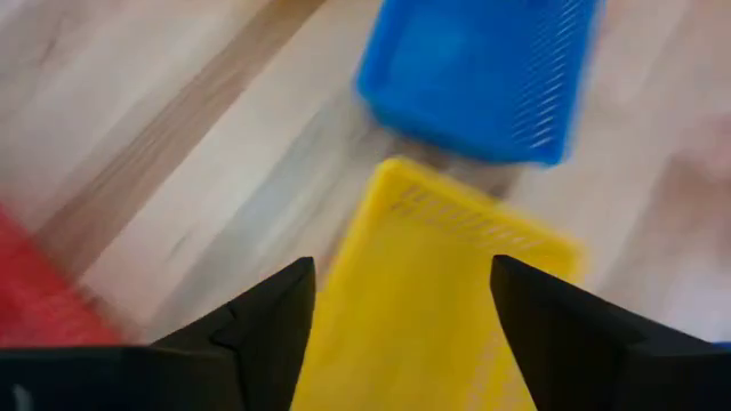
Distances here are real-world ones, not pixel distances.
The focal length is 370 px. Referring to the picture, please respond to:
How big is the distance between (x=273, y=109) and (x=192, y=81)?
51 mm

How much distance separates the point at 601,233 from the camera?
0.819ft

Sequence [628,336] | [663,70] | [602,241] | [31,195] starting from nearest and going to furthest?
[628,336] → [31,195] → [602,241] → [663,70]

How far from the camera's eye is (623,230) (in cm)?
25.3

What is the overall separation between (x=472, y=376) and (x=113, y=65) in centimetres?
28.4

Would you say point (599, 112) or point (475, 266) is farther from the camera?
point (599, 112)

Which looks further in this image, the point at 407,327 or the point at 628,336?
the point at 407,327

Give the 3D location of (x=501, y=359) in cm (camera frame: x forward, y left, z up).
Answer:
(22.6, -8.2, -9.2)

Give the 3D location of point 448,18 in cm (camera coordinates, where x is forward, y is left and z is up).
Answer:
(25.3, -5.5, 13.1)

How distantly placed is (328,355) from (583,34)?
0.241 meters

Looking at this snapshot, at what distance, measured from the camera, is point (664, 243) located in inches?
10.08

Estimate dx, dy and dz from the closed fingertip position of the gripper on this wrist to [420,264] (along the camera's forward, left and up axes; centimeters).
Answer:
(11.8, -2.2, -1.5)

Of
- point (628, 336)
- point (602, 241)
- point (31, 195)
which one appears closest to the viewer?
point (628, 336)

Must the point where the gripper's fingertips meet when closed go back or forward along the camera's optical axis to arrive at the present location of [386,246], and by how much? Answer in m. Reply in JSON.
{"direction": "forward", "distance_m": 0.117}

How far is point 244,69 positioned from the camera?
230 mm

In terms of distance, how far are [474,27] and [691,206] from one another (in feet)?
0.663

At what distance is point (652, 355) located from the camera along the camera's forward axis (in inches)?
2.12

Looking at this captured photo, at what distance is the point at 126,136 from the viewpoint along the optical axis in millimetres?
213

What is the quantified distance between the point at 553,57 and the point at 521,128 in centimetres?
4.9

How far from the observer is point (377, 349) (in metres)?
0.216

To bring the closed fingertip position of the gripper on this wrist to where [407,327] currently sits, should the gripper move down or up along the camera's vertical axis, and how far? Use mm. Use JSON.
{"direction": "down", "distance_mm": 51}

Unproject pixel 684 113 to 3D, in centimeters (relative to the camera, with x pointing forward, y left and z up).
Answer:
(27.6, -23.8, 7.2)

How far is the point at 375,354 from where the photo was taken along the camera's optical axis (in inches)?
8.47

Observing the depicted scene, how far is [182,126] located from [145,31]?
65mm

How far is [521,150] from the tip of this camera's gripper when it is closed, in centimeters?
11.7

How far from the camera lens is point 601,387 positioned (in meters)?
0.063

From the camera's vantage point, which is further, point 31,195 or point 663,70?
point 663,70
